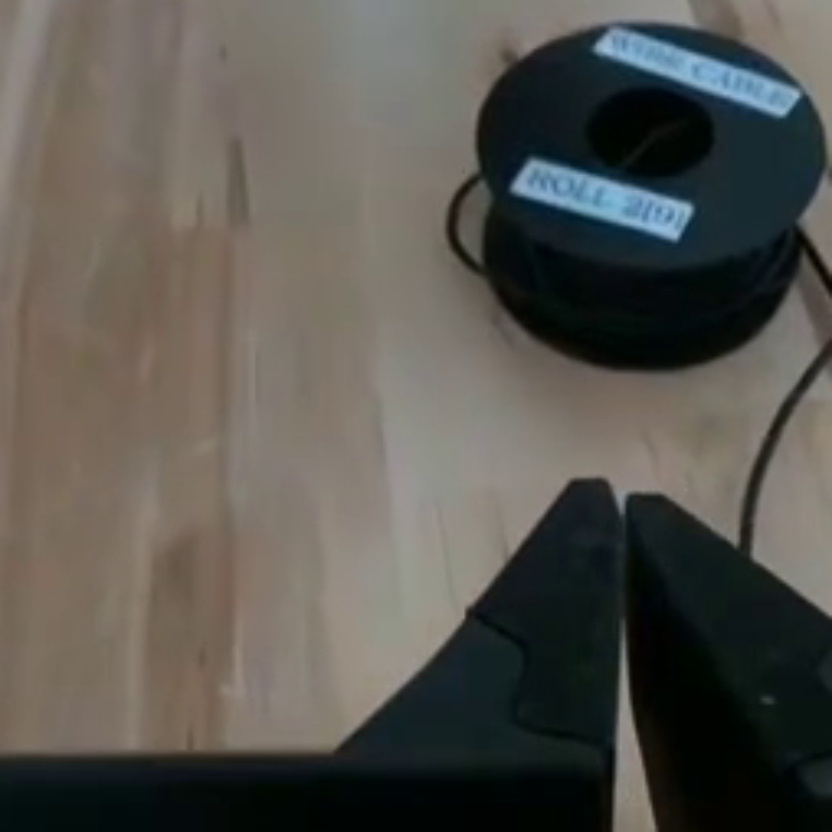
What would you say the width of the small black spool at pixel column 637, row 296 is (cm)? 5.9 cm.
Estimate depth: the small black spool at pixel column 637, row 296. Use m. 0.194 m.
